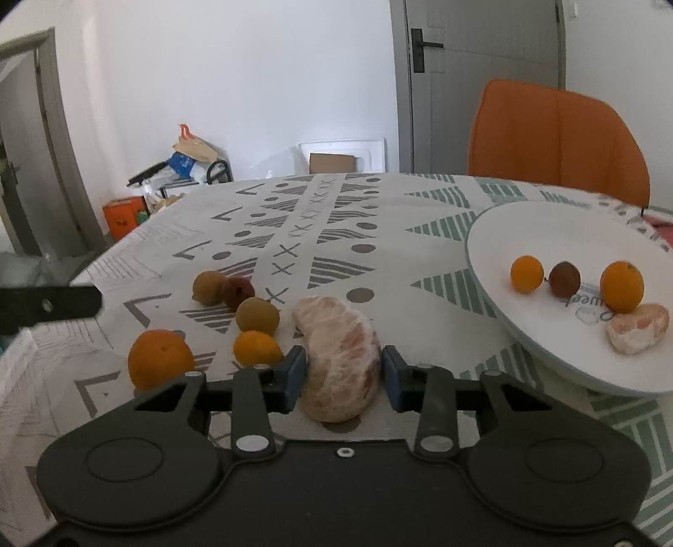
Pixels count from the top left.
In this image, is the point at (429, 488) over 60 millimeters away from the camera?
No.
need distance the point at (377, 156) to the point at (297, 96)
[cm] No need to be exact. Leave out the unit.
55
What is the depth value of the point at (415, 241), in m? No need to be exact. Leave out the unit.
0.27
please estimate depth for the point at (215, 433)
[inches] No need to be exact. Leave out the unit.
6
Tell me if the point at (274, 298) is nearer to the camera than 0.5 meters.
Yes.
